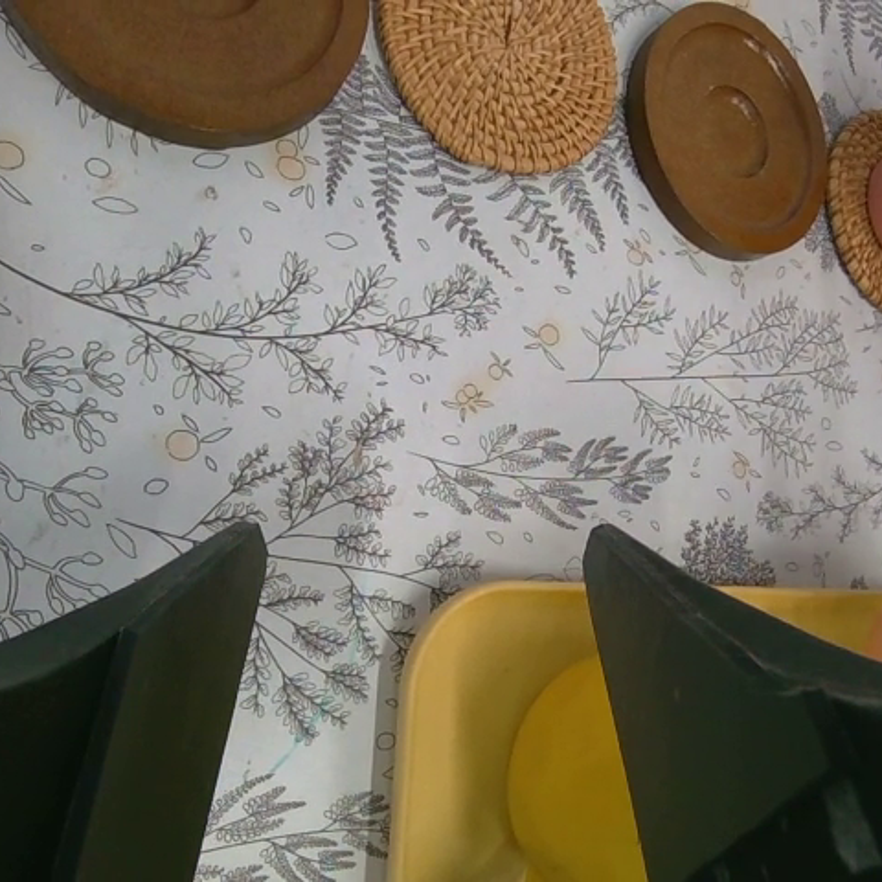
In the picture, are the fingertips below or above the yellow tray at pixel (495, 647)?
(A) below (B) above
(B) above
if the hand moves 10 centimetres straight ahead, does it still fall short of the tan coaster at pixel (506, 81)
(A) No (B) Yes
(B) Yes
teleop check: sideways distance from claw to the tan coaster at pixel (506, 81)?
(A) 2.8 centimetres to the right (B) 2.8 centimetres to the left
(A) 2.8 centimetres to the right
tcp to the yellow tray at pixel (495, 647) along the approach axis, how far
2.1 centimetres.
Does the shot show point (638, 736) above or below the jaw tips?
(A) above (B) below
(B) below
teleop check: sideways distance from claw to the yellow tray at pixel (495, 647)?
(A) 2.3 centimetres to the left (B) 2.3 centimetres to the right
(B) 2.3 centimetres to the right
